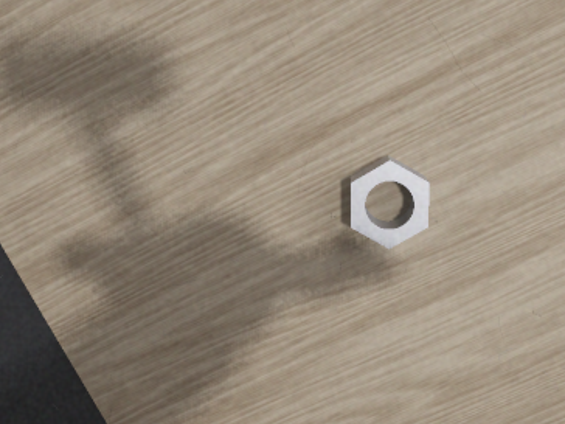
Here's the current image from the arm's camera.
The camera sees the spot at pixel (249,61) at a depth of 44.1 centimetres.
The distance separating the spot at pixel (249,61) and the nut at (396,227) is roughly 11.1 centimetres.
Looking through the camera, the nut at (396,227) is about 43.3 centimetres away.
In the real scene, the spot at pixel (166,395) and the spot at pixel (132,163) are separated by 12.9 centimetres, point to point.
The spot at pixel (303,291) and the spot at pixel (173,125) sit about 11.0 centimetres from each other.
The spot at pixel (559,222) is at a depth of 44.5 centimetres.
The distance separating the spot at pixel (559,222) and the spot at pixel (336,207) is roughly 11.5 centimetres.
